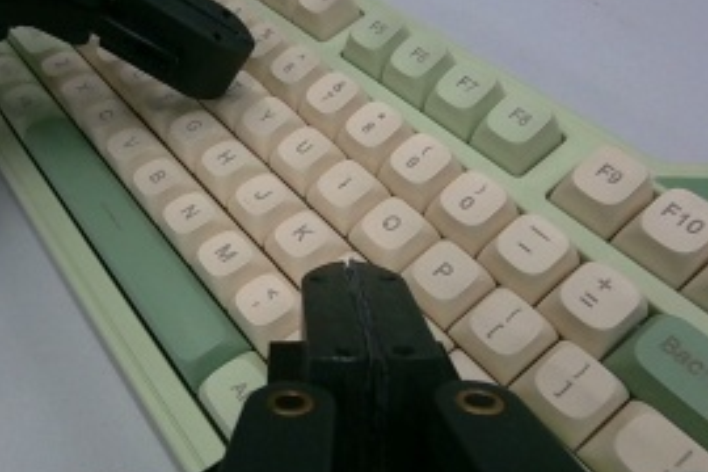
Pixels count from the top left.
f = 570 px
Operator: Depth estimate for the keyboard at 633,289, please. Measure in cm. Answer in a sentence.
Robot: The distance from the camera to the keyboard at 633,289 is 12.4 centimetres.
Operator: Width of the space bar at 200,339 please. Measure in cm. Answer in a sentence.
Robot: The span of the space bar at 200,339 from edge to edge is 1.7 centimetres.
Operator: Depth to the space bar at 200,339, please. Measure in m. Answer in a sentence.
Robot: The estimated depth of the space bar at 200,339 from the camera is 0.142 metres.
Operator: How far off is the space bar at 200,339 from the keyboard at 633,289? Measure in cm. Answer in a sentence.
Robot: The direct distance between the keyboard at 633,289 and the space bar at 200,339 works out to 10.0 centimetres.
